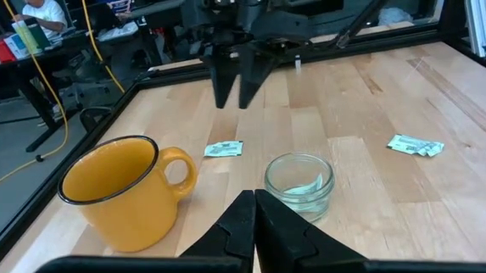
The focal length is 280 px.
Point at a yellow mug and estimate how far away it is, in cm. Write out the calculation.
Pixel: (124, 214)
Endpoints: (92, 226), (169, 147)
Size in pixels = sqrt((169 - 92)^2 + (226 - 147)^2) = 110 px
True size: about 11.9 cm
Depth = focal length * true size / size in pixels = 280 * 11.9 / 110 = 30.3 cm
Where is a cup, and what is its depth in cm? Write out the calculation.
Pixel: (299, 176)
Endpoints: (275, 159), (328, 199)
Size in pixels = sqrt((328 - 275)^2 + (199 - 159)^2) = 66 px
True size: about 7.3 cm
Depth = focal length * true size / size in pixels = 280 * 7.3 / 66 = 31.0 cm
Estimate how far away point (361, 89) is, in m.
0.508
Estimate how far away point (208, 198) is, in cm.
37.0
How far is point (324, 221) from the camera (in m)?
0.302
